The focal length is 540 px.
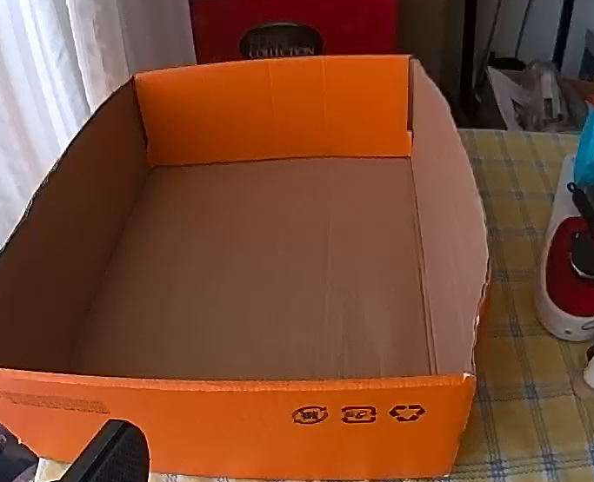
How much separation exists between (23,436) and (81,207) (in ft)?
0.551

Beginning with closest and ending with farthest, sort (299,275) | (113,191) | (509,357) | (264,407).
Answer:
1. (264,407)
2. (509,357)
3. (299,275)
4. (113,191)

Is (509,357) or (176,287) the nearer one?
(509,357)

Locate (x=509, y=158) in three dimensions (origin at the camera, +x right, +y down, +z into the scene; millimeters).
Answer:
(190, -77, 454)

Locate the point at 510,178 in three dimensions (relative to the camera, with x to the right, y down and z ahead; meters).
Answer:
(0.182, -0.056, 0.431)

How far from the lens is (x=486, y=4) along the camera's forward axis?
1054 millimetres

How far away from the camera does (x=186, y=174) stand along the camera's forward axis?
18.28 inches

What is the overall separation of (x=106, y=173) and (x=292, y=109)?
15.8 cm

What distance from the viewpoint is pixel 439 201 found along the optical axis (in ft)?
1.070

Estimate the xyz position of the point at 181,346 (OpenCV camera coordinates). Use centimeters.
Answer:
(-7.4, 6.5, 32.8)

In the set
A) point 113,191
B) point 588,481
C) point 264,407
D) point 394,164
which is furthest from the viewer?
point 394,164

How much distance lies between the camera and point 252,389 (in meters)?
0.190

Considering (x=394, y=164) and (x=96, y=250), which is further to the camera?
(x=394, y=164)

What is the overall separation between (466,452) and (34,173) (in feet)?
1.465

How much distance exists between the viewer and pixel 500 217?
395mm

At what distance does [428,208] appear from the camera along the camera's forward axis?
35.8 centimetres

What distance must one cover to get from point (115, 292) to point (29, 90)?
0.213m

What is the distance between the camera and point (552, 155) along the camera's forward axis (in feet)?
1.494

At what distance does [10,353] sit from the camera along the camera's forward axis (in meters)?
0.273

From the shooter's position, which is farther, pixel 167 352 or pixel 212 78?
pixel 212 78

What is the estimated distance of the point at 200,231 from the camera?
407mm

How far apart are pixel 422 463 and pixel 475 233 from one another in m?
0.112

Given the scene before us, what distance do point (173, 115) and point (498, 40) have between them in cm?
94.4
